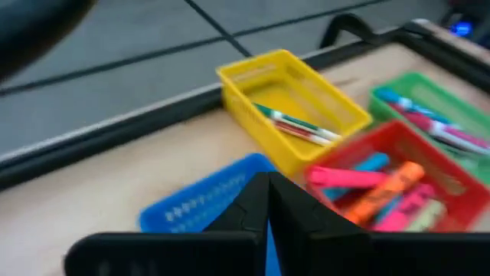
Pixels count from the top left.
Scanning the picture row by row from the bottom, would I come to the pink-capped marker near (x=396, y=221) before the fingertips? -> yes
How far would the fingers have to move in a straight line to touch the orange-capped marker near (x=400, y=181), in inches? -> 8.0 inches
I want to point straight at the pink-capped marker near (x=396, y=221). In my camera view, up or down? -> down
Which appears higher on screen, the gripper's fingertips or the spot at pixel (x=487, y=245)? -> the gripper's fingertips
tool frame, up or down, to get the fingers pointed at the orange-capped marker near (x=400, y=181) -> down
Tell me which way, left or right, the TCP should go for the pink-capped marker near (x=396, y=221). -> right
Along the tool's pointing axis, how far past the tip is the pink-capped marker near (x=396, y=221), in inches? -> 3.3 inches
